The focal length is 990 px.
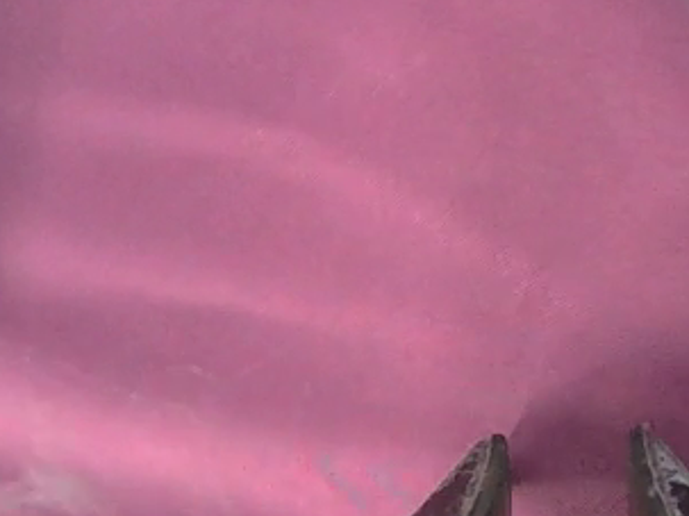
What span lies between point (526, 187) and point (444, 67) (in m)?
0.021

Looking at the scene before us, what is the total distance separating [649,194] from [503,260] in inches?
0.95

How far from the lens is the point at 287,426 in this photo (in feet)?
0.551

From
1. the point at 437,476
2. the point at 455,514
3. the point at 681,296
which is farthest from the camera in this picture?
the point at 437,476

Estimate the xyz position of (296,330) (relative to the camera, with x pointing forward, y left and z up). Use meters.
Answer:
(0.164, 0.007, -0.012)

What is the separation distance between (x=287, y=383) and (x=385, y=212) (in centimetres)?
3.4

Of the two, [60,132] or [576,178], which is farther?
[60,132]

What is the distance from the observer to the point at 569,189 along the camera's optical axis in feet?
0.462

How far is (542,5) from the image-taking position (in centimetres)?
13.9

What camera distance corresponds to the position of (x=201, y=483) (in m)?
0.177

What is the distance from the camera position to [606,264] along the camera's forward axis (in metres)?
0.140

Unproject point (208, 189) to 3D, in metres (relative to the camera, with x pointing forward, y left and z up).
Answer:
(0.166, 0.020, 0.010)

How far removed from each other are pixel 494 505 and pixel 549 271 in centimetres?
3.7

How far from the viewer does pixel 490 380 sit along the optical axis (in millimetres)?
151

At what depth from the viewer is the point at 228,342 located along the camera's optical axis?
17.0cm

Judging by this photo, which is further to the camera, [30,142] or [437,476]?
[30,142]

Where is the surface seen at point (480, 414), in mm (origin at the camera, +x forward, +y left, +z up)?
(153, -21, -25)

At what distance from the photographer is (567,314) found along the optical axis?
0.144 metres

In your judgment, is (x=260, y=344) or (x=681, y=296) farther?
(x=260, y=344)

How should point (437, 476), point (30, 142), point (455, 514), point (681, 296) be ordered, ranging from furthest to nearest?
point (30, 142) > point (437, 476) > point (681, 296) > point (455, 514)

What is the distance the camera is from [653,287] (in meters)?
0.137

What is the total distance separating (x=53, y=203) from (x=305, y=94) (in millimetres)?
50

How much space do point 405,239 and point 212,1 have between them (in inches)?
1.80
